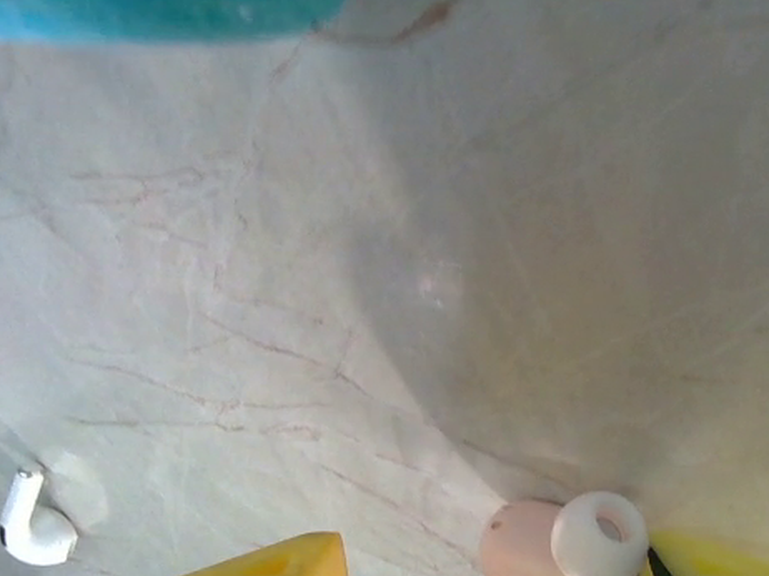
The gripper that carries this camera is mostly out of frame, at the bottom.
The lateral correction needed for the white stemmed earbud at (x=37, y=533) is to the left.
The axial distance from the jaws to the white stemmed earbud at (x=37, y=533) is 0.07 m.
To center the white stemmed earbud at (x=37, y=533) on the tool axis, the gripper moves 0.12 m to the left and 0.06 m down.
